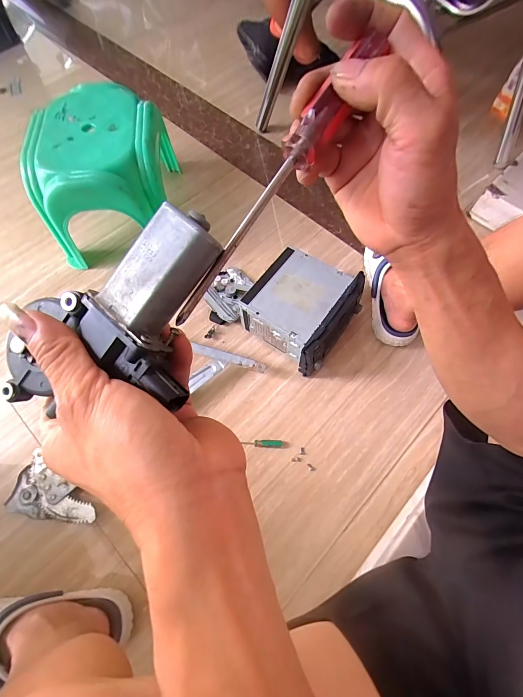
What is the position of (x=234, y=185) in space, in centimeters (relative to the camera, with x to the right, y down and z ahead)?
(-7.3, -43.3, 86.3)

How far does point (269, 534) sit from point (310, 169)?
0.559 metres

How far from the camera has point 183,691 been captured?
0.128 m

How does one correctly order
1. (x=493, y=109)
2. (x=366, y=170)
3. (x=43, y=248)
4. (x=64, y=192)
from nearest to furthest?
(x=366, y=170), (x=64, y=192), (x=43, y=248), (x=493, y=109)

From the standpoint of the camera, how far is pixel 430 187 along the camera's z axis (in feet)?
0.611

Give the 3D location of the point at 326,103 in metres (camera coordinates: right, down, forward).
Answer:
(0.037, -0.139, 0.185)

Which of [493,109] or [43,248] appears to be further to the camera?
[493,109]

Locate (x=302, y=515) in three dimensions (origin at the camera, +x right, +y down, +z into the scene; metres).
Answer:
(0.072, 0.296, 0.577)

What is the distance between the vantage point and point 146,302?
0.166m

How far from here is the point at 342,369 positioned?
2.264 ft

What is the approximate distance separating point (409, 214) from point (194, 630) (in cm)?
23.9

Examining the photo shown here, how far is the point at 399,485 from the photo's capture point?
0.603m

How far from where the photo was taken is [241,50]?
2.687 ft

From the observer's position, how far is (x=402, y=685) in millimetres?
272

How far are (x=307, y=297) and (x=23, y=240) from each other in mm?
712

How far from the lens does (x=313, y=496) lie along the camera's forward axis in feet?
1.939

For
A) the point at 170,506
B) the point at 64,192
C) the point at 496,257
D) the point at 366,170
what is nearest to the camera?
the point at 170,506

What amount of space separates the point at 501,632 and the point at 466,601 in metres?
0.036

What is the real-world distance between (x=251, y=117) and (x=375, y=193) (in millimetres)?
901

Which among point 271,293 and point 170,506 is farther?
point 271,293

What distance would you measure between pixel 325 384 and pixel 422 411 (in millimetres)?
199

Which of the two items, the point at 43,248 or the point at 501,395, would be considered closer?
the point at 501,395

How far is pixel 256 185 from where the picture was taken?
0.860 m
